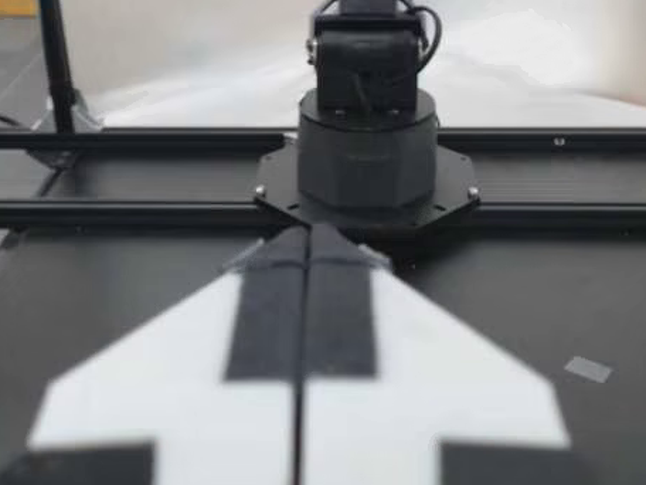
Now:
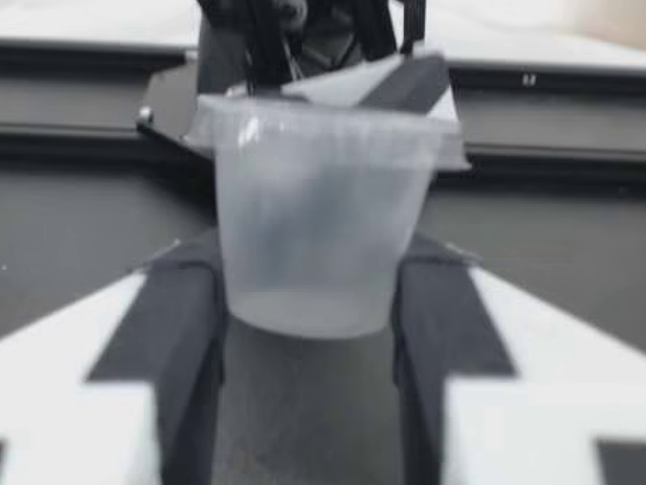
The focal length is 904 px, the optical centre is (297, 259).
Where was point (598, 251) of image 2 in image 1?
[602, 285]
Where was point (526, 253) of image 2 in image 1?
[546, 288]
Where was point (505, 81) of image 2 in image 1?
[539, 144]
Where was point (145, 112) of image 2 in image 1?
[259, 189]
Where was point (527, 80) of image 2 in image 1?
[558, 142]
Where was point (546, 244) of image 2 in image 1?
[562, 281]
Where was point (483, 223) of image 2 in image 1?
[515, 266]
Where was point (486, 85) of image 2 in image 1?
[526, 149]
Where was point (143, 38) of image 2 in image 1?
[250, 121]
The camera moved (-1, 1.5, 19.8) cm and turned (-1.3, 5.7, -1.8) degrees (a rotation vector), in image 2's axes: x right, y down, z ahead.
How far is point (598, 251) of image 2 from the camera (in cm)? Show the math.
In image 1: (602, 285)
Lens distortion: small
With the camera's turn undone = (602, 285) rotated by (1.3, -5.7, 1.8) degrees = (504, 272)
Disparity in x = 504 - 598 = -94 px
Pixels from centre = 504 - 297 = 207 px
Depth = (focal length × move right - pixels from centre × move ahead) / disparity = (904 × (-1) - 207 × 19.8) / (-94) = (-904 - 4098.6) / (-94) = -5002.6 / (-94) = 53.2 cm
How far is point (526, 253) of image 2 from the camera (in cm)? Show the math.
In image 1: (546, 288)
Lens distortion: small
With the camera's turn undone = (546, 288) rotated by (1.3, -5.7, 1.8) degrees = (451, 273)
Disparity in x = 451 - 526 = -75 px
Pixels from centre = 451 - 297 = 154 px
Depth = (focal length × move right - pixels from centre × move ahead) / disparity = (904 × (-1) - 154 × 19.8) / (-75) = (-904 - 3049.2) / (-75) = -3953.2 / (-75) = 52.7 cm
